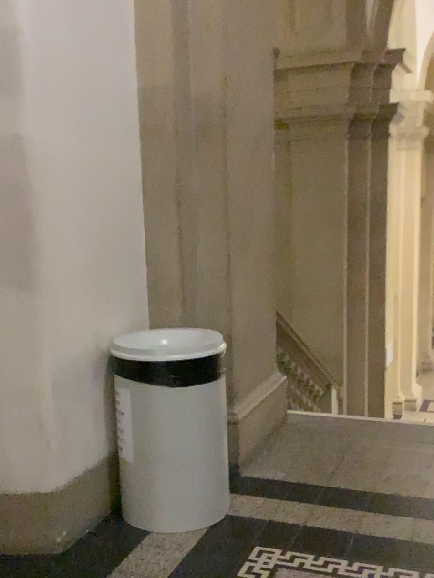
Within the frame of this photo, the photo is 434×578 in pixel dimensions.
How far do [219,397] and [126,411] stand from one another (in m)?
0.37

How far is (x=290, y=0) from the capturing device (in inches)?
162

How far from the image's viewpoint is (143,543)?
110 inches

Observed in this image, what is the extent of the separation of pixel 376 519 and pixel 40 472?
131cm

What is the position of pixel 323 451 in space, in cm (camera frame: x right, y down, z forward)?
(52, 80, 373)

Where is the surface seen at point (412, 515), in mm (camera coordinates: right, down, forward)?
(772, 895, 2969)

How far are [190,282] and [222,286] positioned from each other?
0.56 ft

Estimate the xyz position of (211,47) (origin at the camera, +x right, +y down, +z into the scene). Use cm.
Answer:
(-2, -102, 324)

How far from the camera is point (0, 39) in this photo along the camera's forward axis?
250 centimetres

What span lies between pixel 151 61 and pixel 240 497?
187cm

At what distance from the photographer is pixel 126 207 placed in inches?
126

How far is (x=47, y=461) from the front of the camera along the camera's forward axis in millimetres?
2718

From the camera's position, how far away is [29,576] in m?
2.57

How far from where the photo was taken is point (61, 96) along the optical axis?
268 cm

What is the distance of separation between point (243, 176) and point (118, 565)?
1.86 meters

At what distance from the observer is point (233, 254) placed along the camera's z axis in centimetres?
352

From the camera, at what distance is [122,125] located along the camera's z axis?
10.3ft
